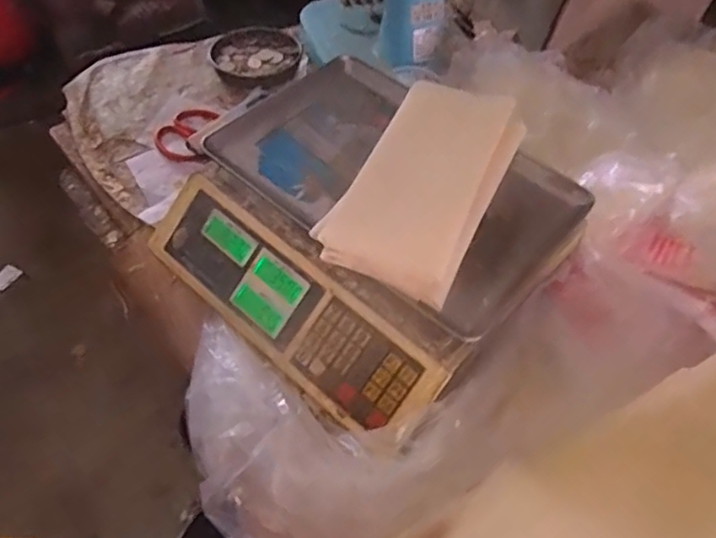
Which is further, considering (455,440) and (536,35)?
(536,35)

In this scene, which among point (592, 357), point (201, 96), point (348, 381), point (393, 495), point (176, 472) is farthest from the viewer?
point (176, 472)

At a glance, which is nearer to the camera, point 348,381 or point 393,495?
point 393,495

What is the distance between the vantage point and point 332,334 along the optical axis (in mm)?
537

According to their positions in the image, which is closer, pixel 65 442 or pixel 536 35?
pixel 536 35

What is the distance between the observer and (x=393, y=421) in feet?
1.643

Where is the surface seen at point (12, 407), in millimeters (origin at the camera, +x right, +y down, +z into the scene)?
(-601, 240, 1025)

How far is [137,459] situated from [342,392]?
57.6 centimetres

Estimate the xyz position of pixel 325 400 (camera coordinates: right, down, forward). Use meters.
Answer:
(-0.030, 0.119, 0.536)

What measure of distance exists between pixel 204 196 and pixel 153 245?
0.079 m

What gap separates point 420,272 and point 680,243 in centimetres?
38.9

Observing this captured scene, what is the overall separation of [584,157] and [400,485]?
39.7cm

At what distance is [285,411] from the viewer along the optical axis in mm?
488

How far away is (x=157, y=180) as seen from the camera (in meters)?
0.730

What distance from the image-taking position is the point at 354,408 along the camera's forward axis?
526 millimetres

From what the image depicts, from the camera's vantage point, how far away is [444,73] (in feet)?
2.493

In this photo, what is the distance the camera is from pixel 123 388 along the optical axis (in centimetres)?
102.3

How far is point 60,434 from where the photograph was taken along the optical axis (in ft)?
3.268

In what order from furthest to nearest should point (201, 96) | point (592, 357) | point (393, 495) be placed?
point (201, 96) → point (592, 357) → point (393, 495)

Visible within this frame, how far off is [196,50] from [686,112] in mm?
680

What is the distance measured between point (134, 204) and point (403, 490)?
0.464 metres

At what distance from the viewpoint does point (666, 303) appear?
65.0 cm

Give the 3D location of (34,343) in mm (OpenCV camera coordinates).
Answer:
(-593, 136, 1081)
